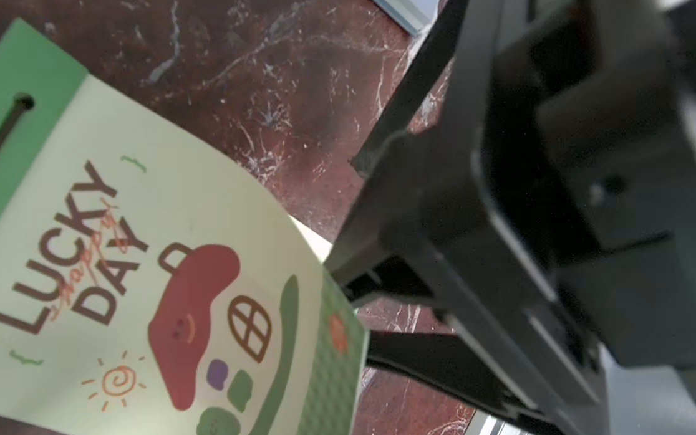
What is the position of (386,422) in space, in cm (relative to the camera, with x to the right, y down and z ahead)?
(2.0, 10.3, 21.2)

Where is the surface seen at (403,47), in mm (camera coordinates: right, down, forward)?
(29, -81, 225)

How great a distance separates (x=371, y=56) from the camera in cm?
21.3

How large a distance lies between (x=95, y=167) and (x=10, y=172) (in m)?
0.020

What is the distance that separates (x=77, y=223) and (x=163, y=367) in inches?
1.89

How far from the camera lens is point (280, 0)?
184mm

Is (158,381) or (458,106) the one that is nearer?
(458,106)

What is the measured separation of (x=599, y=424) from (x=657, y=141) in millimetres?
56

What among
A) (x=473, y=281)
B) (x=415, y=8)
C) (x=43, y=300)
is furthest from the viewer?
(x=415, y=8)

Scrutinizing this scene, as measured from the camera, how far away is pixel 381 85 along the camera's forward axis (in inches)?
8.51

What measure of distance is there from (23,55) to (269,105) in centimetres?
8.1

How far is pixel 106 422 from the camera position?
124 millimetres

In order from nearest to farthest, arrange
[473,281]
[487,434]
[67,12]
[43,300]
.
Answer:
[473,281] → [43,300] → [67,12] → [487,434]

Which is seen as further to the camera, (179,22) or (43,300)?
(179,22)

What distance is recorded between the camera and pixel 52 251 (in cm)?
12.1

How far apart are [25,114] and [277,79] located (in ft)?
0.296

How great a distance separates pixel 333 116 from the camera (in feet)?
0.650

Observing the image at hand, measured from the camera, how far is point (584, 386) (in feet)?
0.203

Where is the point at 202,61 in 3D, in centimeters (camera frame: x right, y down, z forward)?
(-5.4, -5.4, 16.4)

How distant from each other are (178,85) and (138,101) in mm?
16

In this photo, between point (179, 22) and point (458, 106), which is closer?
point (458, 106)

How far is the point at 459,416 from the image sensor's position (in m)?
0.246

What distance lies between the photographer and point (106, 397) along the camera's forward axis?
4.89 inches
